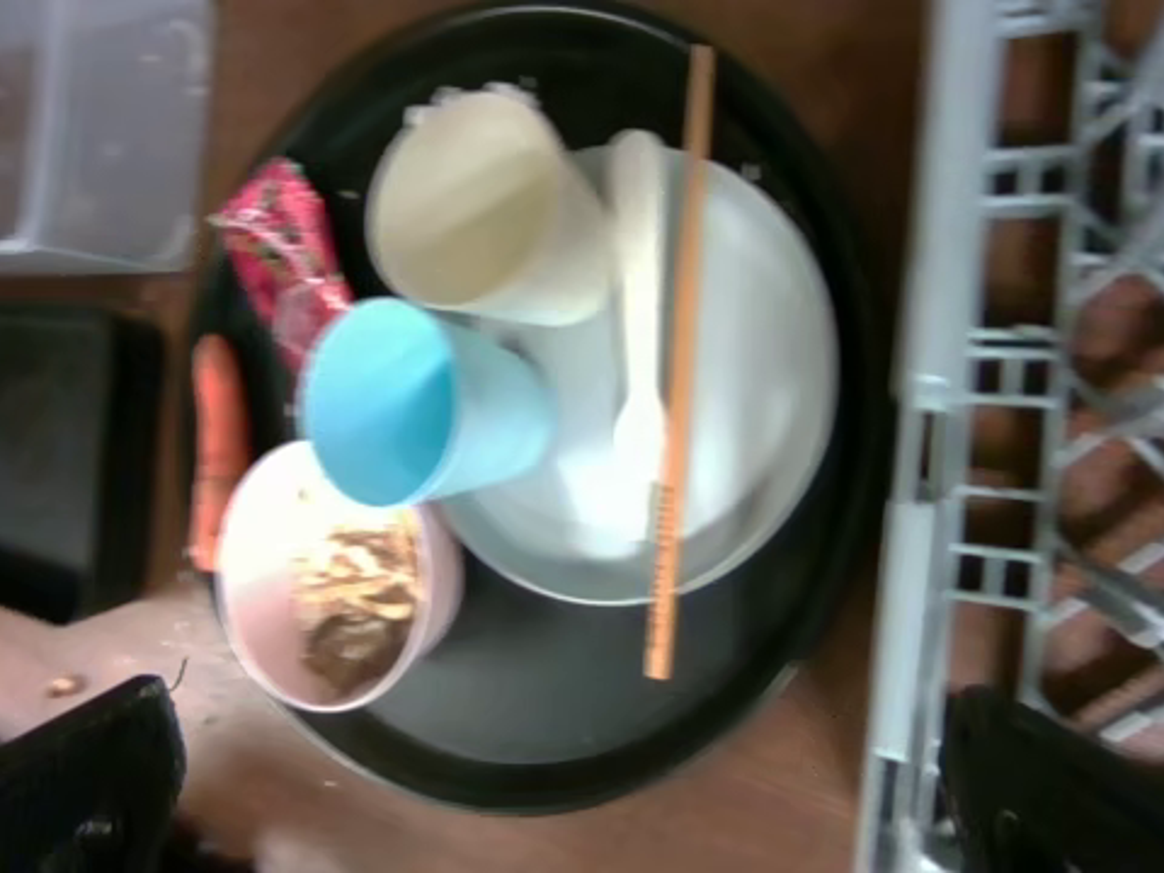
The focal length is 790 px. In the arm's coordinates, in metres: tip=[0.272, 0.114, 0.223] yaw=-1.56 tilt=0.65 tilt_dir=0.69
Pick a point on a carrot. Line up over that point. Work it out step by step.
Carrot: pixel (214, 367)
Going straight down, the gripper lands at: (810, 562)
Error right in the image ≈ -0.307 m
Error up in the image ≈ 0.090 m
Image right, in the arm's axes = (cos(yaw), sin(yaw)) = (cos(-1.56), sin(-1.56)) = (0.011, -1.000)
Image up, in the arm's axes = (-sin(yaw), cos(yaw)) = (1.000, 0.011)
Move = error right * image right + error up * image up = -0.307 * (0.011, -1.000) + 0.090 * (1.000, 0.011) = (0.087, 0.308) m
Goal = tip + move = (0.272, 0.114) + (0.087, 0.308) = (0.359, 0.422) m
Distance to move = sqrt(0.087^2 + 0.308^2) = 0.320 m
Lined up already (within 0.02 m)? 0.320 >= 0.02, so no
